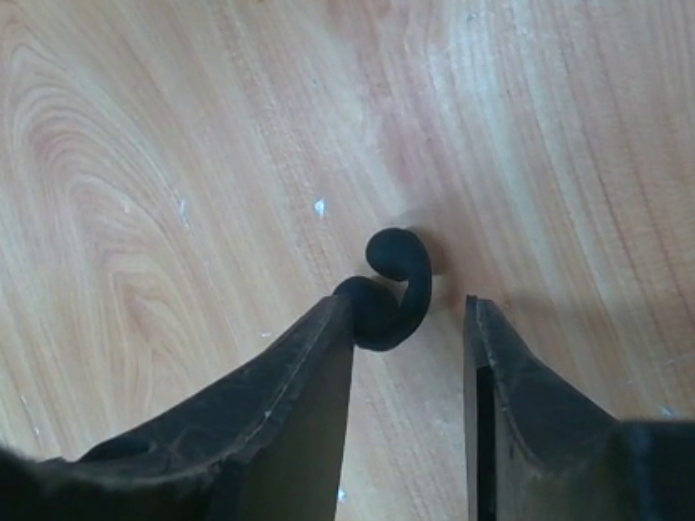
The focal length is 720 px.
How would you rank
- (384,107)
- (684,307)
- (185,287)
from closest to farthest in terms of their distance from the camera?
(684,307)
(384,107)
(185,287)

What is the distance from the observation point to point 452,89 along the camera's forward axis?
151 millimetres

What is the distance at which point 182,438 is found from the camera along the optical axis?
3.13 inches

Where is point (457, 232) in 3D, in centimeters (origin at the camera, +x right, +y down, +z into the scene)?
(2.5, -0.6, 15.7)

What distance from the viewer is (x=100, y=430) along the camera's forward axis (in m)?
0.216

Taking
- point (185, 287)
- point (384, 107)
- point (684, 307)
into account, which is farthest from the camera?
point (185, 287)

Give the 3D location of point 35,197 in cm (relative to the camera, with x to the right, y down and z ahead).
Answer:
(-8.7, -1.8, 21.1)

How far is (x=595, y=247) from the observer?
0.144 meters

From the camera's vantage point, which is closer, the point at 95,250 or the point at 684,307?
the point at 684,307

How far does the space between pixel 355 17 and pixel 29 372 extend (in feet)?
0.478

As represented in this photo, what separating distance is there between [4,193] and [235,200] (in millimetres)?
79

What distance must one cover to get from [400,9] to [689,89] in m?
0.063

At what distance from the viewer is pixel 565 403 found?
3.37 inches

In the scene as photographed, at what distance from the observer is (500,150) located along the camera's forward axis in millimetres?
149

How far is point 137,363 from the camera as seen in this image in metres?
0.205

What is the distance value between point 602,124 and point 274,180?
7.8 cm

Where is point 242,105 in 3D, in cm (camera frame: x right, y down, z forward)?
(-2.5, -3.8, 17.5)

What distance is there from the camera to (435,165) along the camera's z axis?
0.156 metres

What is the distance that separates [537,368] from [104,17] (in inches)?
5.86

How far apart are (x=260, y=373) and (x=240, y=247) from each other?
84mm

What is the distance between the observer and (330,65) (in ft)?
0.535

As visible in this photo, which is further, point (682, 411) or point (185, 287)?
point (185, 287)

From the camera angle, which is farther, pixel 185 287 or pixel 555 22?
pixel 185 287
